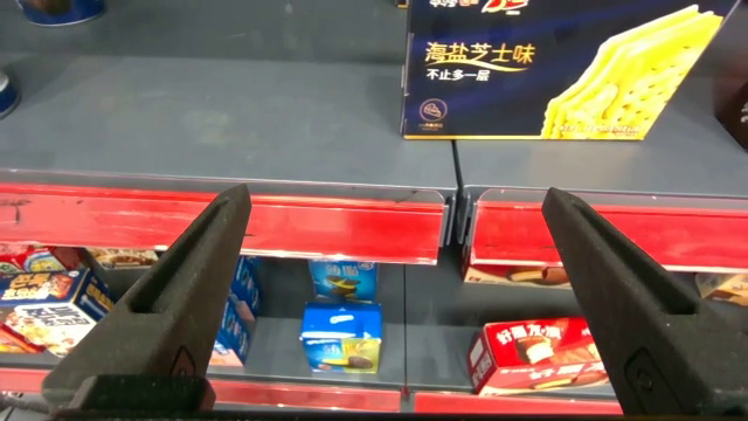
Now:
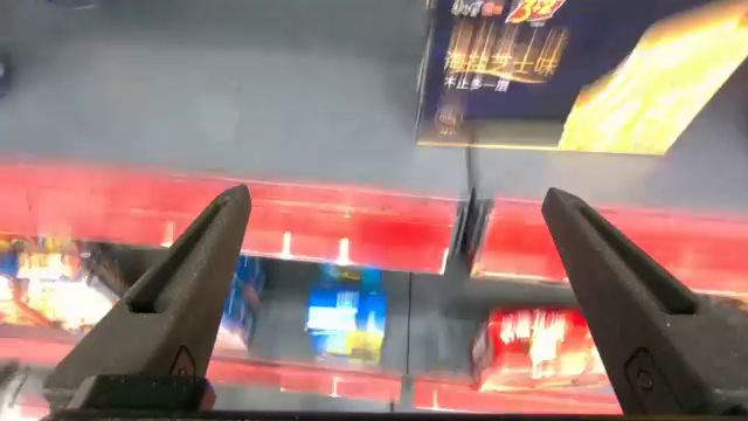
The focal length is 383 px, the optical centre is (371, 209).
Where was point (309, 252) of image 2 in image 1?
[305, 248]
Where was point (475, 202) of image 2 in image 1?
[462, 192]
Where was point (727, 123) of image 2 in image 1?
[700, 109]
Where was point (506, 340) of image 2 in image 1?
[503, 341]
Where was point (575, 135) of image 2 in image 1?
[556, 123]
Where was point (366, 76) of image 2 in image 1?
[352, 78]
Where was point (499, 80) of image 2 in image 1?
[480, 69]
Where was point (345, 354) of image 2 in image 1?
[342, 364]
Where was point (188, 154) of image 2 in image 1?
[178, 156]
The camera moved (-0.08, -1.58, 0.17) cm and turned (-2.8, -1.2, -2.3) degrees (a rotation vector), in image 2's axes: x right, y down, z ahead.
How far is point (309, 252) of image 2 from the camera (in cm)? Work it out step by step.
Match in image 1: (305, 248)
Lens distortion: small
Corrected for the turn = (305, 248) rotated by (2.8, 1.2, 2.3) degrees = (312, 227)
Parallax in y = 227 − 252 = -25 px
Pixels from centre = 227 − 209 = 18 px
Depth = (focal length × move down − pixels from centre × move ahead) ÷ parallax = (383 × (-1.58) − 18 × 0.17) ÷ (-25) = (-605.14 − 3.06) ÷ (-25) = -608.2 ÷ (-25) = 24.3 cm
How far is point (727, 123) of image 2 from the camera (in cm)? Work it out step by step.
Match in image 1: (700, 109)
Lens distortion: small
Corrected for the turn = (700, 109) rotated by (2.8, 1.2, 2.3) degrees = (723, 101)
Parallax in y = 101 − 123 = -22 px
Pixels from centre = 101 − 209 = -108 px
Depth = (focal length × move down − pixels from centre × move ahead) ÷ parallax = (383 × (-1.58) − (-108) × 0.17) ÷ (-22) = (-605.14 − (-18.36)) ÷ (-22) = -586.78 ÷ (-22) = 26.7 cm
